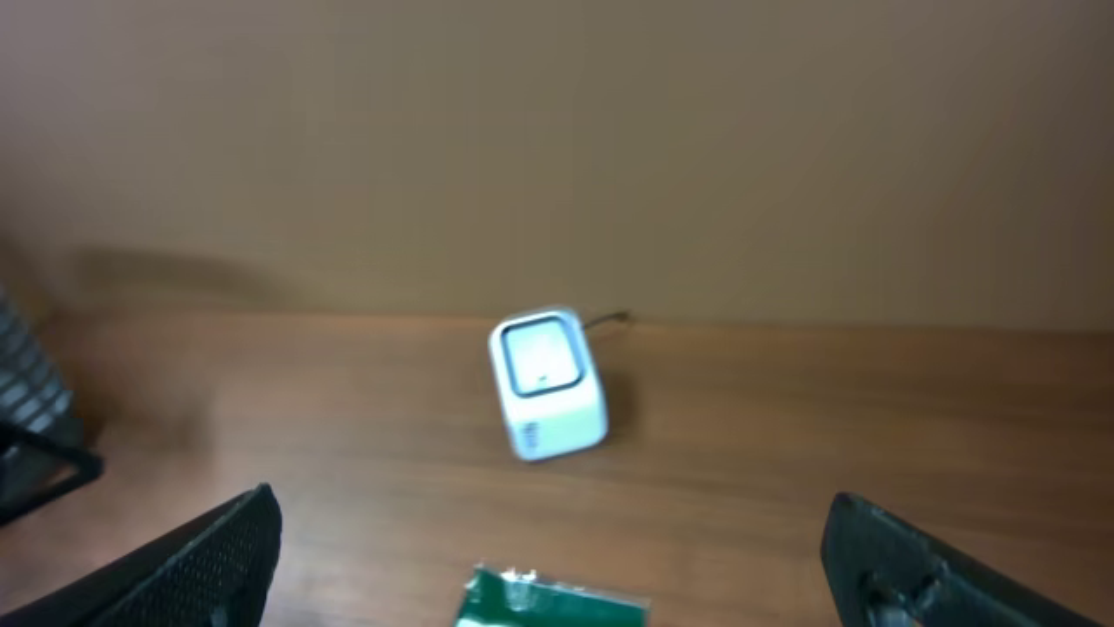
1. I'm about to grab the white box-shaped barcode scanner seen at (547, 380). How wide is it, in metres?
0.091 metres.
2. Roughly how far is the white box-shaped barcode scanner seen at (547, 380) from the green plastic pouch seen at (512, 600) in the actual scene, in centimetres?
18.7 centimetres.
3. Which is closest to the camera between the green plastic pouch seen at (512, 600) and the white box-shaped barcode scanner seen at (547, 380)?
The green plastic pouch.
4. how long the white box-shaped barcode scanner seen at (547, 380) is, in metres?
0.143 metres.
